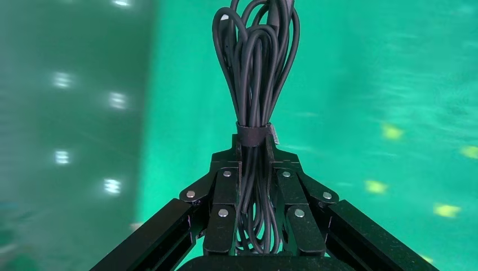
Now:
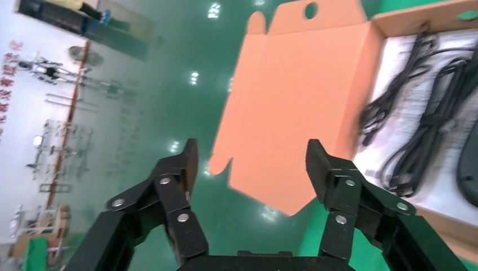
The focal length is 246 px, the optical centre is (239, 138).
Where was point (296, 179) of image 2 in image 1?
out of view
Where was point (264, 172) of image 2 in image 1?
out of view
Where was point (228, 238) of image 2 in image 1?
[115, 22]
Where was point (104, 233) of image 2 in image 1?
on the gripper
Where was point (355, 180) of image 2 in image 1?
on the gripper
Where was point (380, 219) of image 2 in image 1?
on the gripper
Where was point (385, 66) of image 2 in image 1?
out of view
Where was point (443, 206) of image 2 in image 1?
out of view
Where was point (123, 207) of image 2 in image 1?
on the gripper
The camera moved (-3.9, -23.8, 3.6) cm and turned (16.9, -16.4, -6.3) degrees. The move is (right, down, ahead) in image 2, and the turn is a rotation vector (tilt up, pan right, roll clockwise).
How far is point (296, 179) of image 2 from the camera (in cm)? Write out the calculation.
Match in image 1: out of view, so can't triangulate
Depth ≈ 30.9 cm
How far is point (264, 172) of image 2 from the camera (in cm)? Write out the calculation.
Match in image 1: out of view, so can't triangulate
Depth ≈ 34.1 cm
